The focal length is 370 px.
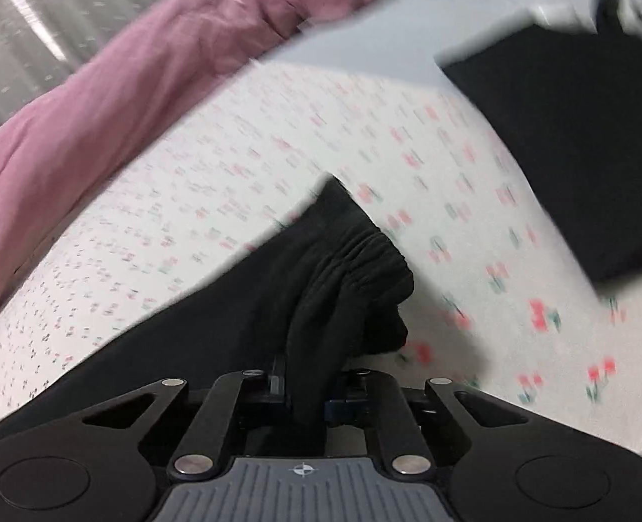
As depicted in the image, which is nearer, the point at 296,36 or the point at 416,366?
the point at 416,366

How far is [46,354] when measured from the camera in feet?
1.111

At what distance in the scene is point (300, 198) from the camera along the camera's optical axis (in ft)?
0.956

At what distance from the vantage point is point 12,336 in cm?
44.0

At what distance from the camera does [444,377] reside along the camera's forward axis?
0.512 feet

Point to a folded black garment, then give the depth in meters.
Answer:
(601, 139), 0.169 meters

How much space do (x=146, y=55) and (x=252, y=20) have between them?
0.223m

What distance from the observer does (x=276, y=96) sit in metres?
0.475

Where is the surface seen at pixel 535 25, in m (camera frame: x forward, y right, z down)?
(0.285, 0.230, -0.249)

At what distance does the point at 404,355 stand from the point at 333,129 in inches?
9.81

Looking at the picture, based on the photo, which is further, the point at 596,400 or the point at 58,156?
the point at 58,156

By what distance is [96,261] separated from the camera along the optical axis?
0.416 meters

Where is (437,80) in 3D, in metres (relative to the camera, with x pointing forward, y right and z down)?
(0.329, 0.118, -0.182)

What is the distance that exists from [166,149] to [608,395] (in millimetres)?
635

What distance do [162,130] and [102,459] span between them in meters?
0.713

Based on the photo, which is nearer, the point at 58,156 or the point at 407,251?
the point at 407,251

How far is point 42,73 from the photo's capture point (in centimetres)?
156.8

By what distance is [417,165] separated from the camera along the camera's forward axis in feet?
0.844
